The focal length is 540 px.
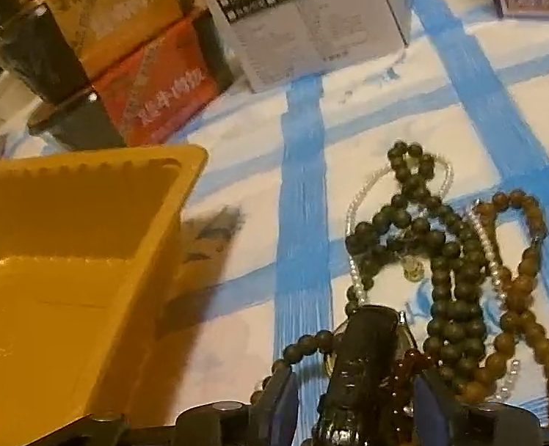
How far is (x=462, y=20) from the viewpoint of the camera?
381 millimetres

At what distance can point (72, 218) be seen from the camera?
328 millimetres

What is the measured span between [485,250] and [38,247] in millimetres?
283

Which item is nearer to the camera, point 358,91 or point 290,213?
point 290,213

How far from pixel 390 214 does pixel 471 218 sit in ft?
0.140

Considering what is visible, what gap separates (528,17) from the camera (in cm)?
34.3

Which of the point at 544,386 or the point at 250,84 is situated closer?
the point at 544,386

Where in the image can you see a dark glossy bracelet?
(355,405)

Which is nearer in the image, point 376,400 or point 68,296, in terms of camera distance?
point 376,400

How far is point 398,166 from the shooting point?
26.5cm

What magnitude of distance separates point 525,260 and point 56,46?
1.223ft

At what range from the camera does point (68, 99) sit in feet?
1.404

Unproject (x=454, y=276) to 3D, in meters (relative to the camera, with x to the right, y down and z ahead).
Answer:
(0.071, 0.021, 0.207)

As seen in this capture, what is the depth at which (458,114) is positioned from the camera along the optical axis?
29.5cm

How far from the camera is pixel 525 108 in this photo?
0.888 ft

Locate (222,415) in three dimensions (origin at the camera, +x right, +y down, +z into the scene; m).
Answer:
(-0.010, 0.034, 0.093)

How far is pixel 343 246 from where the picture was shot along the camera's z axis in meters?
0.260

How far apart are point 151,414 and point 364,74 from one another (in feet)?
0.885
